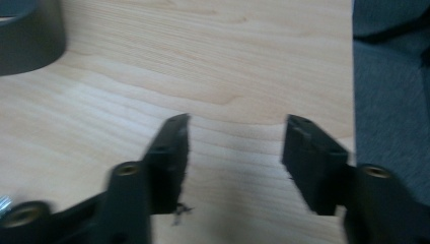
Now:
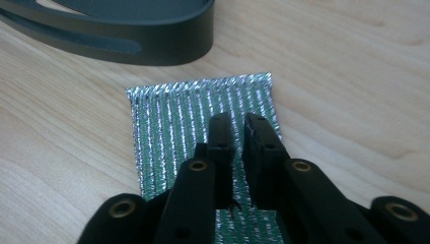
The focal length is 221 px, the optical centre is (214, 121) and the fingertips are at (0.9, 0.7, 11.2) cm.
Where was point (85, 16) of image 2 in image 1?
out of view
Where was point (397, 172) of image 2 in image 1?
[225, 114]
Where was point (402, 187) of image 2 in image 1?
[229, 124]
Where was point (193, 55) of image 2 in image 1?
[43, 59]
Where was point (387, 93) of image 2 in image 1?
[218, 58]
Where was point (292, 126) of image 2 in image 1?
[133, 97]
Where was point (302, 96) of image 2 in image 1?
[144, 73]
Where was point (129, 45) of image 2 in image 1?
out of view
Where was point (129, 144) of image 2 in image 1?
out of view
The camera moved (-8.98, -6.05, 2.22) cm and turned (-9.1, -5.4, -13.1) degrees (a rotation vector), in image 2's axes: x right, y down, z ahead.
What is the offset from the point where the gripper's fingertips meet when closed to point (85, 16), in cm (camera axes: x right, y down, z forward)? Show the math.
In image 1: out of view, so can't triangulate
Depth by eye: about 12.3 cm
Right of the camera = (x - centre x) * depth / focal length = (85 - 214) * 12.3 / 221 = -7.2 cm
Down from the camera = (y - centre y) * depth / focal length = (16 - 121) * 12.3 / 221 = -5.8 cm
From the fingertips = (right, down, depth) - fingertips = (-7.2, -5.8, 12.3) - (0.9, 0.7, 11.2) = (-8.1, -6.5, 1.1) cm
Between the fingers? no
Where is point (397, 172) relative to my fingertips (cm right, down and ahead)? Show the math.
In image 1: (225, 114)
Lens distortion: small
With the camera's turn undone = (225, 114) rotated by (9.1, 5.4, 13.1) degrees = (252, 84)
Parallax in x = 252 - 397 = -145 px
Pixels from centre = 252 - 214 = 38 px
Depth = (focal length * move right - pixels from centre * move ahead) / parallax = (221 * (-8.98) - 38 * 2.22) / (-145) = (-1984.58 - 84.36) / (-145) = -2068.94 / (-145) = 14.3 cm
Right of the camera = (x - centre x) * depth / focal length = (397 - 214) * 14.3 / 221 = 11.8 cm
Down from the camera = (y - centre y) * depth / focal length = (172 - 121) * 14.3 / 221 = 3.3 cm
From the fingertips = (right, down, depth) - fingertips = (11.8, 3.3, 14.3) - (0.9, 0.7, 11.2) = (10.9, 2.6, 3.1) cm
Between the fingers? no
